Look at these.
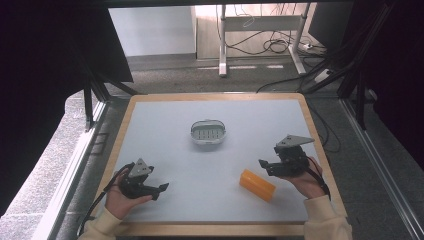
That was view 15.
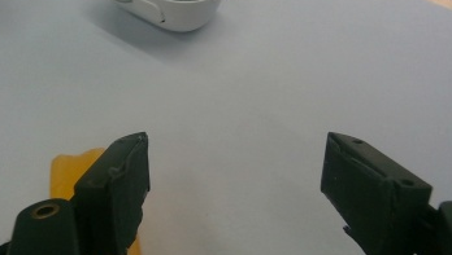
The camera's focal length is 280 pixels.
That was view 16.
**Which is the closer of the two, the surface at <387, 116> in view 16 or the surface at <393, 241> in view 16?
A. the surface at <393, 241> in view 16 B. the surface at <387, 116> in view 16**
A. the surface at <393, 241> in view 16

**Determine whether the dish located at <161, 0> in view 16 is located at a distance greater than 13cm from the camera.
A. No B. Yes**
B. Yes

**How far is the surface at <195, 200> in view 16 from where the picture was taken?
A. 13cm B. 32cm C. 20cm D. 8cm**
C. 20cm

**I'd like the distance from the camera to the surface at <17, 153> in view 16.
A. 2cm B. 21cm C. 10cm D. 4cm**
B. 21cm

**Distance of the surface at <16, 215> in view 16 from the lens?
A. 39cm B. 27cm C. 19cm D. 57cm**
C. 19cm

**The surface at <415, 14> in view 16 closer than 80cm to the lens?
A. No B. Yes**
B. Yes

